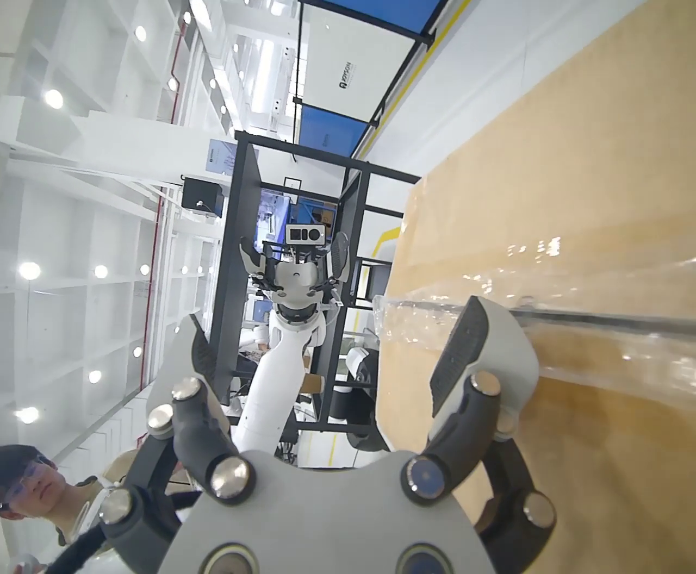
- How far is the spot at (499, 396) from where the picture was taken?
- 70 millimeters
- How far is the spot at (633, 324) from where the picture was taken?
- 73 millimeters
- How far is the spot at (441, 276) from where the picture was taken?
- 185 millimeters
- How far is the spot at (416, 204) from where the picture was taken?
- 244 millimeters
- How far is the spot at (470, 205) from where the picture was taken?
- 164 millimeters
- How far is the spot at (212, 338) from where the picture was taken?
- 694 millimeters
